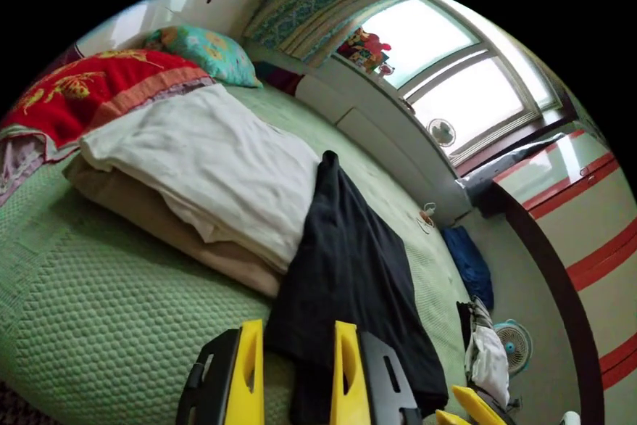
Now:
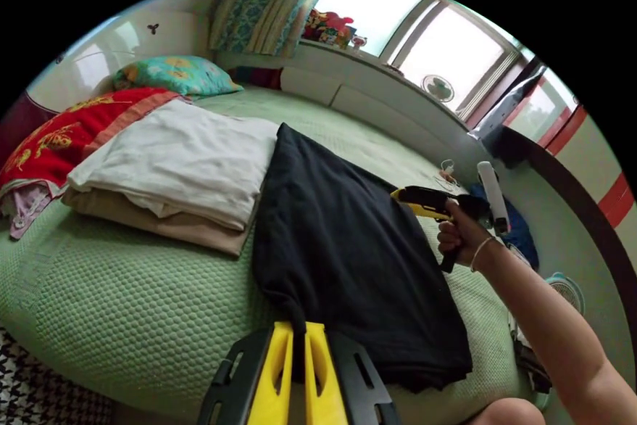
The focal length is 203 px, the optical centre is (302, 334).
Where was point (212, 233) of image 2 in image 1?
[264, 277]
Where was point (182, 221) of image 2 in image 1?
[231, 253]
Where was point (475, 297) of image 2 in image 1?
[442, 343]
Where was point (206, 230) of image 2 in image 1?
[258, 272]
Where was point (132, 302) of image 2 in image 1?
[175, 350]
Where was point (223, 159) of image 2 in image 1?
[279, 187]
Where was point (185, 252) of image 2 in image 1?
[232, 292]
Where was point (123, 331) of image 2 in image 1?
[163, 385]
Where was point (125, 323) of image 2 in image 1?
[166, 376]
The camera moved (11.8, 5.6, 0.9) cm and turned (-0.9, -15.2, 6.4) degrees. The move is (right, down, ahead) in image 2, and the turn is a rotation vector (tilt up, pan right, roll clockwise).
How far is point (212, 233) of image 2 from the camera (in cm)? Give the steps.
Same point in image 1: (264, 277)
Lens distortion: too large to triangulate
Depth ≈ 21.6 cm
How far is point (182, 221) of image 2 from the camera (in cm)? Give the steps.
Same point in image 1: (231, 253)
Lens distortion: too large to triangulate
Depth ≈ 20.4 cm
